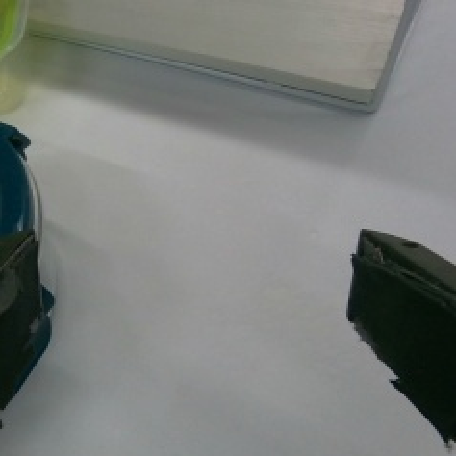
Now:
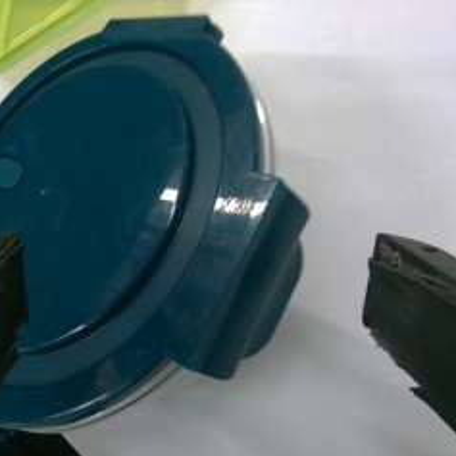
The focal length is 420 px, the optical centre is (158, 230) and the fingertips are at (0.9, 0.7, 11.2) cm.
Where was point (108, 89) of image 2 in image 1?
out of view
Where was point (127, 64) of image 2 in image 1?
out of view
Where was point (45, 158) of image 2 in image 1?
out of view
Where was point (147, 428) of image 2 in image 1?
out of view
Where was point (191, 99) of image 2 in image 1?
out of view
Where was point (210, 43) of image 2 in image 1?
[12, 151]
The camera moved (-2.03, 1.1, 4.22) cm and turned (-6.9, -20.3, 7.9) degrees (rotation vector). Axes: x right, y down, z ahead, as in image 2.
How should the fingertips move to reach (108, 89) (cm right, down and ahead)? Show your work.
In image 1: out of view, so can't triangulate
Estimated depth ≈ 15.0 cm
Right of the camera = (x − centre x) × depth / focal length = (108 − 158) × 15.0 / 420 = -1.8 cm
Down from the camera = (y − centre y) × depth / focal length = (89 − 230) × 15.0 / 420 = -5.0 cm
From the fingertips = (right, down, depth) − fingertips = (-1.8, -5.0, 15.0) − (0.9, 0.7, 11.2) = (-2.7, -5.7, 3.8) cm
Would closing now pinch that exact spot? no
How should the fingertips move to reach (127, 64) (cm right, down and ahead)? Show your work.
In image 1: out of view, so can't triangulate
Estimated depth ≈ 15.1 cm
Right of the camera = (x − centre x) × depth / focal length = (127 − 158) × 15.1 / 420 = -1.1 cm
Down from the camera = (y − centre y) × depth / focal length = (64 − 230) × 15.1 / 420 = -6.0 cm
From the fingertips = (right, down, depth) − fingertips = (-1.1, -6.0, 15.1) − (0.9, 0.7, 11.2) = (-2.0, -6.7, 3.9) cm
Would closing now pinch that exact spot? no
